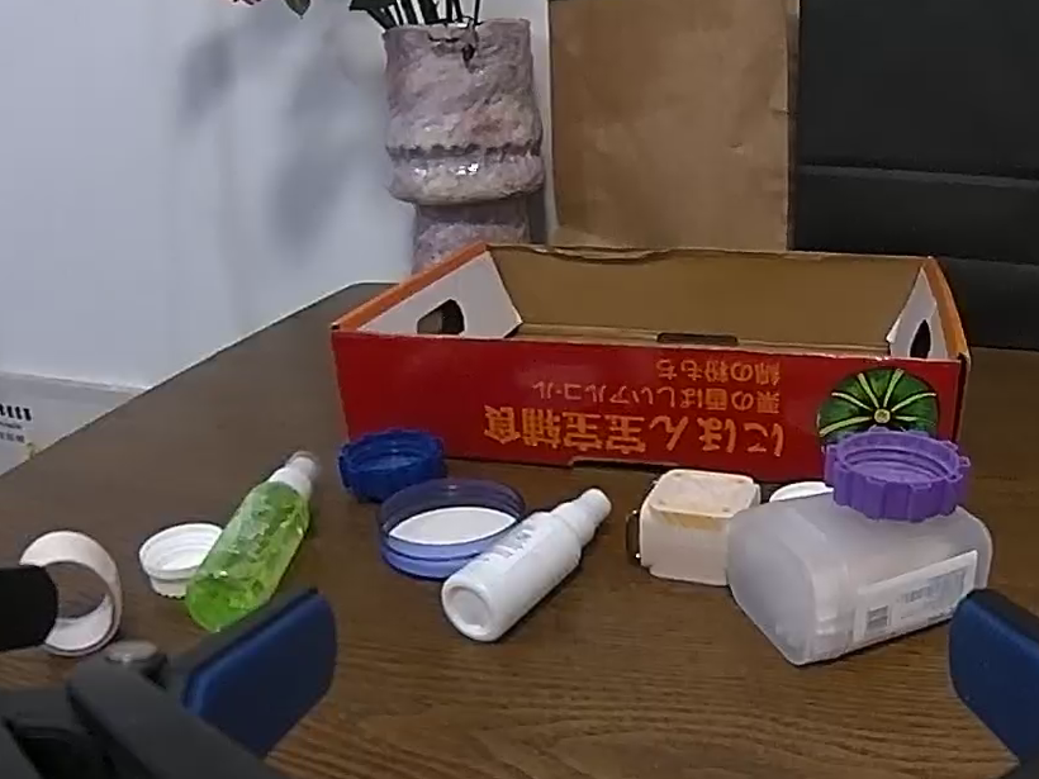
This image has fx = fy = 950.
### If the picture were gradually cropped from its right side, which of the purple cap at (885,474) or the blue cap at (378,462) would survive longer?
the blue cap

### If the image were cropped to keep only x >= width / 2, would the purple cap at (885,474) be cut out?
no

